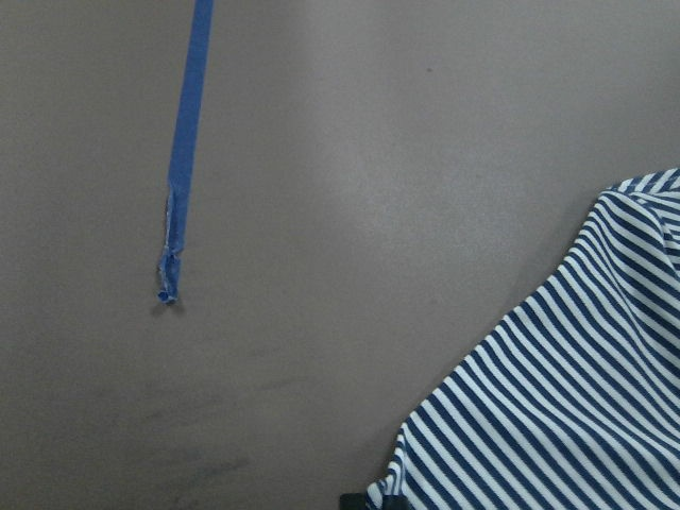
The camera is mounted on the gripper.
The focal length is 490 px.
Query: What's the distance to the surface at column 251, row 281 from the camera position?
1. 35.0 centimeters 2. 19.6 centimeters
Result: 2.
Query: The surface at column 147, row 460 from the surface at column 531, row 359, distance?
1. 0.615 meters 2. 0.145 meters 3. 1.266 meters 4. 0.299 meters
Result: 2.
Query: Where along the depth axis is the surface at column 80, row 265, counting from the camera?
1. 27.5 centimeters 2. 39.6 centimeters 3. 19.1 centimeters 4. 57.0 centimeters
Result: 3.
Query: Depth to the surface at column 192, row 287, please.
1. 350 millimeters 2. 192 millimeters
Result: 2.
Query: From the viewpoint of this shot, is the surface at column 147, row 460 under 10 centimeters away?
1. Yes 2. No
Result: 2.
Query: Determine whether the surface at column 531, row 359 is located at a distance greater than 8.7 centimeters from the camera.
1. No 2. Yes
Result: 2.
